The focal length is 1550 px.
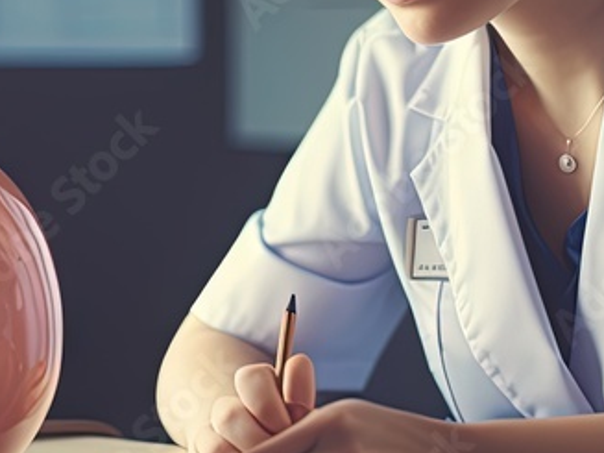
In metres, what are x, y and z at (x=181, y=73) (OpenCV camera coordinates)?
(-0.10, -0.13, 1.33)

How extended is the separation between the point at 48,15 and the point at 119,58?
82 millimetres

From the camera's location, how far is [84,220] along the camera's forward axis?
144 cm

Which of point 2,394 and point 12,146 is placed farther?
point 12,146

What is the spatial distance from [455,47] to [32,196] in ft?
1.41

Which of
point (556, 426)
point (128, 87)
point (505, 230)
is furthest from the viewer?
point (128, 87)

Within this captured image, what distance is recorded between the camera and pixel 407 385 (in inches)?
51.2

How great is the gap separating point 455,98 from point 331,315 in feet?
0.65

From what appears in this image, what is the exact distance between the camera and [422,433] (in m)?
0.81

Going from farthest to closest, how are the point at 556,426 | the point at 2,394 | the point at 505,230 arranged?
the point at 505,230, the point at 556,426, the point at 2,394

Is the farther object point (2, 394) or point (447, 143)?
point (447, 143)

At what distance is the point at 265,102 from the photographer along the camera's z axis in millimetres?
1340

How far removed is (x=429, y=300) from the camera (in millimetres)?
1208

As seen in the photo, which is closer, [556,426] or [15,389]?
[15,389]

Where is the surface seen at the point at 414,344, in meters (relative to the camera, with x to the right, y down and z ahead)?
(0.09, 0.10, 1.29)

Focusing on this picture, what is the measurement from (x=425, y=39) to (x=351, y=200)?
245 mm

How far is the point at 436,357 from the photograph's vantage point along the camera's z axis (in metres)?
1.23

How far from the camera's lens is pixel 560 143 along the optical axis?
1.15m

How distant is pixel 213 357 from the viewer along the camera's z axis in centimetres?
110

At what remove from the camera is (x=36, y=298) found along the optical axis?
711 millimetres

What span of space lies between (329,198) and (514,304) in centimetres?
18

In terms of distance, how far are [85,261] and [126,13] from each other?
274mm

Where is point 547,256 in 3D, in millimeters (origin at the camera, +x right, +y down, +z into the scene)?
(177, 21, 1132)
